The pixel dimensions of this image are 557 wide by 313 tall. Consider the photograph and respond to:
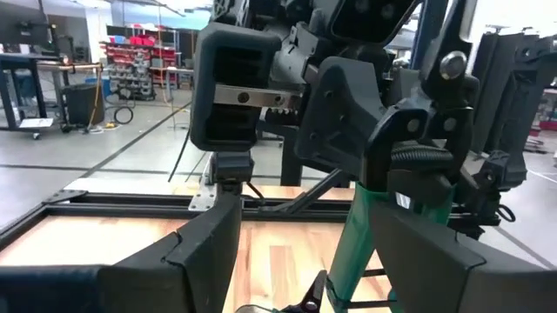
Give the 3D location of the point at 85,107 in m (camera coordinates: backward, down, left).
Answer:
(-4.313, -0.797, 3.017)

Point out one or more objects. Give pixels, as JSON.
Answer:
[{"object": "green handle", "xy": [370, 235]}]

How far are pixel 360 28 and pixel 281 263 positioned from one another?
0.424 meters

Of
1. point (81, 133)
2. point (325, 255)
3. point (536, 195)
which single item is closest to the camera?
point (325, 255)

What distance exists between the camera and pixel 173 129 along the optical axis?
4.690 meters

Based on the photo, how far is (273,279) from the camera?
1.502 ft

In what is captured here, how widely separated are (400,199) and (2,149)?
4.512 m

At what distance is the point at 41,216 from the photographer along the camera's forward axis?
0.554 metres

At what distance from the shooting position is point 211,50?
0.391 ft

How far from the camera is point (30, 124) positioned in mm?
3845

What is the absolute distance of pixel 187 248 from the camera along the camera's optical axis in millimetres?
66

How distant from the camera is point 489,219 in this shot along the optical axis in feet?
2.188

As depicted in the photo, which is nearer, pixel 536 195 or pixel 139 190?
pixel 139 190

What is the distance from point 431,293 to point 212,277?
5.7 cm

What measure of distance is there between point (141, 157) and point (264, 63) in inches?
144.39

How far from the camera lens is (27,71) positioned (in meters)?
3.823

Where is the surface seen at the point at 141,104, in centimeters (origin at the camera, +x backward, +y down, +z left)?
(-565.9, -109.4, 281.7)

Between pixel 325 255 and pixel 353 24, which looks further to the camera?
pixel 325 255
